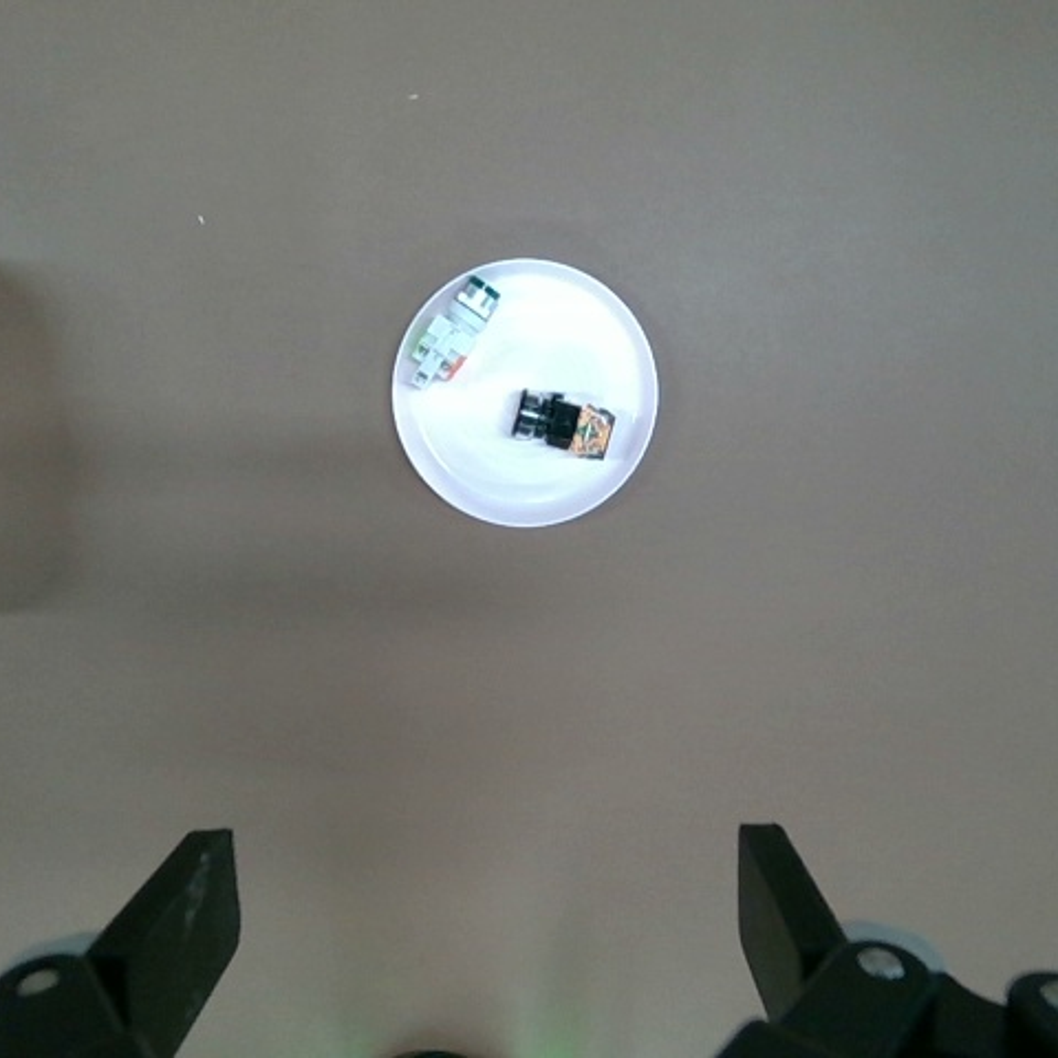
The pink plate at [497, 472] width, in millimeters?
187 mm
